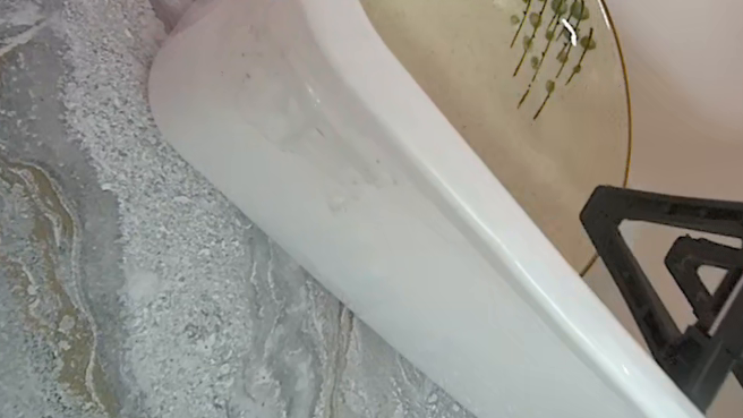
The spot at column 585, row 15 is 7 cm above the table.
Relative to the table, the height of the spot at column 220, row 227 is 0 cm.
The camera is 32 cm above the table.
